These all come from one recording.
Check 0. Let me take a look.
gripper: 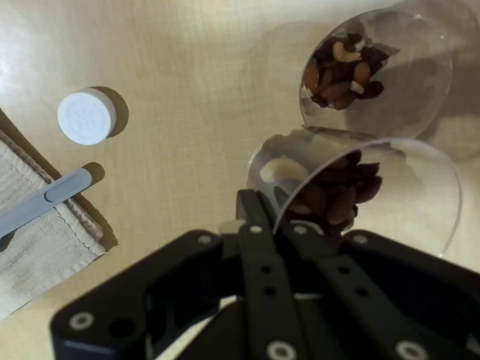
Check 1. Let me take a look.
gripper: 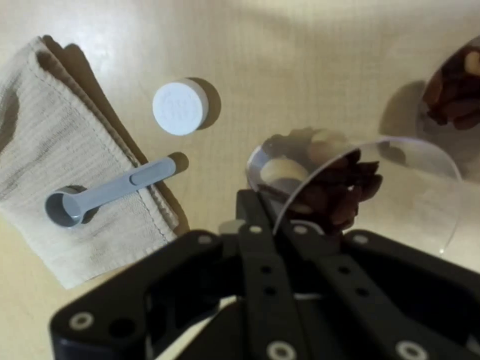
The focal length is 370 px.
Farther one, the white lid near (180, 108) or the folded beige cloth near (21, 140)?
The folded beige cloth.
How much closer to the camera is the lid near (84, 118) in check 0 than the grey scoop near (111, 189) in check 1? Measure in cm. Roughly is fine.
5 cm.
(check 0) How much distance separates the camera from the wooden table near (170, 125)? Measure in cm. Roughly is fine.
31 cm.
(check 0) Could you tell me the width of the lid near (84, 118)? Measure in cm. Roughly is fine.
5 cm.
